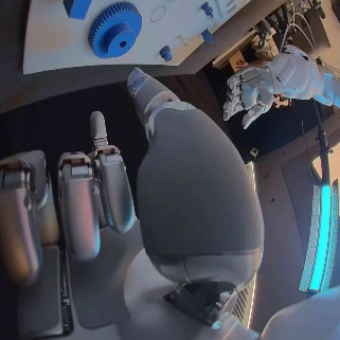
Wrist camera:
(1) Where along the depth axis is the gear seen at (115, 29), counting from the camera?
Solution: From the lens, the gear seen at (115, 29) is about 0.099 m away.
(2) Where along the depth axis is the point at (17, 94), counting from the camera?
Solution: From the lens, the point at (17, 94) is about 0.093 m away.
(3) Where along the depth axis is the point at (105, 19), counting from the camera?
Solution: From the lens, the point at (105, 19) is about 0.087 m away.
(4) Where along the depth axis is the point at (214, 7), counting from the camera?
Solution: From the lens, the point at (214, 7) is about 0.188 m away.
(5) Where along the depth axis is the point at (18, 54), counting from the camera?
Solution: From the lens, the point at (18, 54) is about 0.060 m away.
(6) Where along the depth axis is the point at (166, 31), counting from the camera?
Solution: From the lens, the point at (166, 31) is about 0.183 m away.
